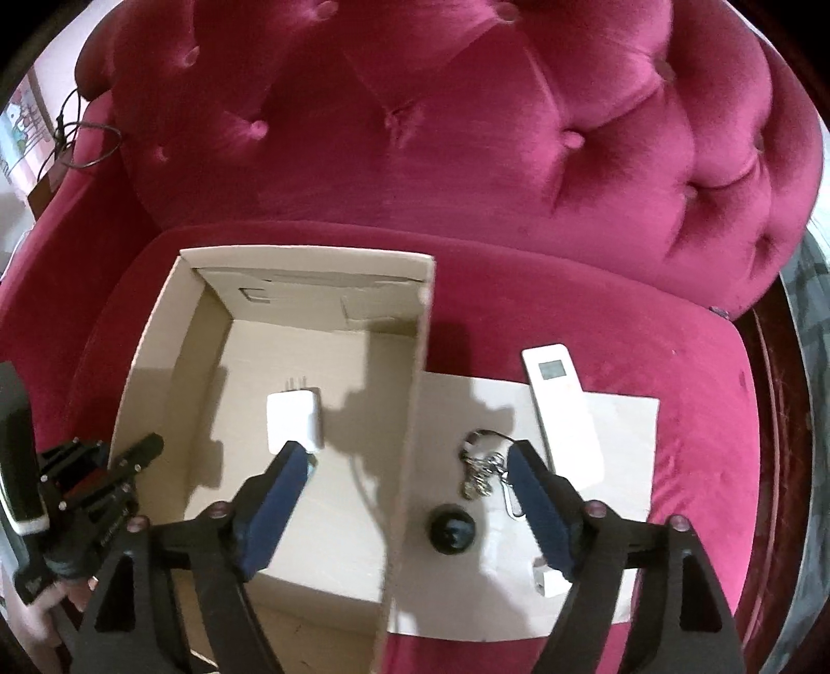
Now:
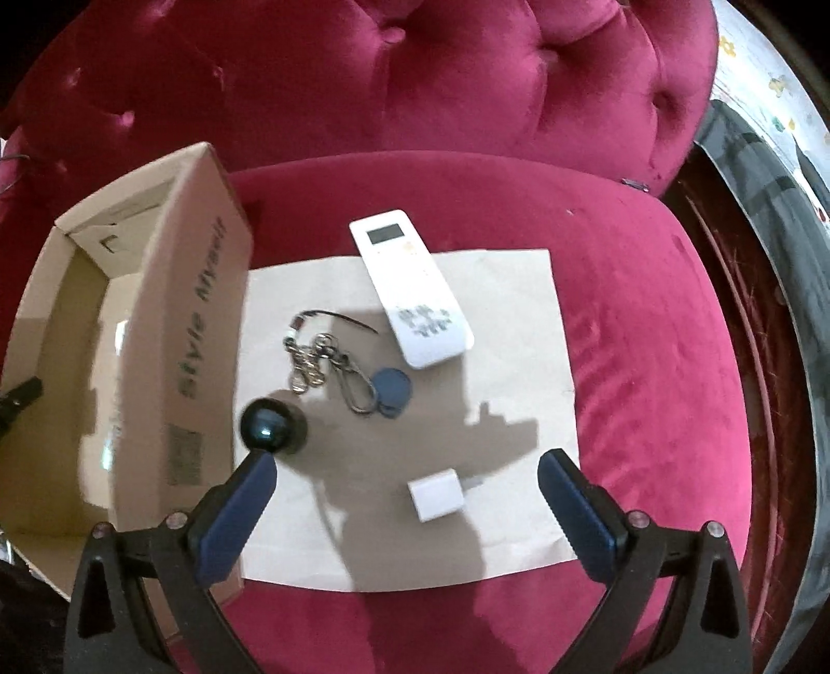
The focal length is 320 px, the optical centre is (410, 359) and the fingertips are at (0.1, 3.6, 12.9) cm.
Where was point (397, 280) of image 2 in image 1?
[560, 416]
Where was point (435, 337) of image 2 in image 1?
[581, 470]
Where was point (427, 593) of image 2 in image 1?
[529, 642]
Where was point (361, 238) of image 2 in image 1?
[533, 369]
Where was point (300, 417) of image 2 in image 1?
[473, 521]
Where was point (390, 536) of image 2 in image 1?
[515, 604]
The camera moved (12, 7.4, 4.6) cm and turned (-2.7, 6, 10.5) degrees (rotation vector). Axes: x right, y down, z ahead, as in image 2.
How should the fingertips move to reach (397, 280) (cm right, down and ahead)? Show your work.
Same point in image 1: (560, 416)
Lens distortion: too large to triangulate
Depth ≈ 21.9 cm
Right of the camera = (x - centre x) × depth / focal length = (397 - 410) × 21.9 / 320 = -0.9 cm
Down from the camera = (y - centre y) × depth / focal length = (280 - 359) × 21.9 / 320 = -5.4 cm
From the fingertips = (right, down, depth) - fingertips = (-0.9, -5.4, 21.9) - (0.1, 3.6, 12.9) = (-1.0, -9.0, 9.0) cm
Is that point where the fingertips would close? no
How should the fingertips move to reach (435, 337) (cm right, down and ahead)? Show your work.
Same point in image 1: (581, 470)
Lens distortion: too large to triangulate
Depth ≈ 20.4 cm
Right of the camera = (x - centre x) × depth / focal length = (435 - 410) × 20.4 / 320 = 1.6 cm
Down from the camera = (y - centre y) × depth / focal length = (337 - 359) × 20.4 / 320 = -1.4 cm
From the fingertips = (right, down, depth) - fingertips = (1.6, -1.4, 20.4) - (0.1, 3.6, 12.9) = (1.5, -5.0, 7.5) cm
Is that point where the fingertips would close? no
